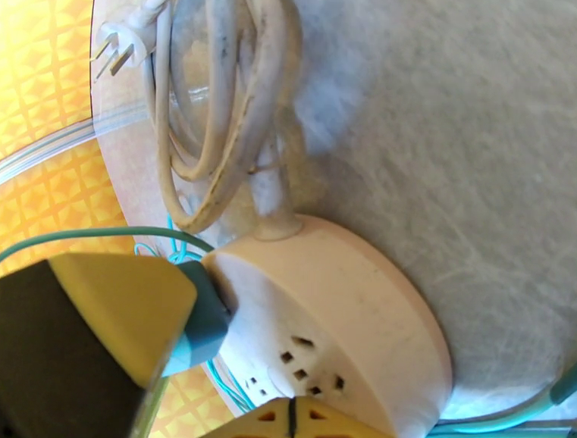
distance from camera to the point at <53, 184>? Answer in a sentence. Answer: The camera is separated from the point at <53, 184> by 49.8 centimeters.
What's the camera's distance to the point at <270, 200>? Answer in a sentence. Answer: The distance between the lens and the point at <270, 200> is 8.3 centimeters.
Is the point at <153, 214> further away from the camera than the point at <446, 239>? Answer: Yes
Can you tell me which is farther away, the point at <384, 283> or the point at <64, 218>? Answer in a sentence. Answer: Of the point at <384, 283> and the point at <64, 218>, the more distant from the viewpoint is the point at <64, 218>.
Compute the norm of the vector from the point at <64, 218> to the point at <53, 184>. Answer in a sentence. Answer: The straight-line distance between the point at <64, 218> and the point at <53, 184> is 8.1 centimeters.
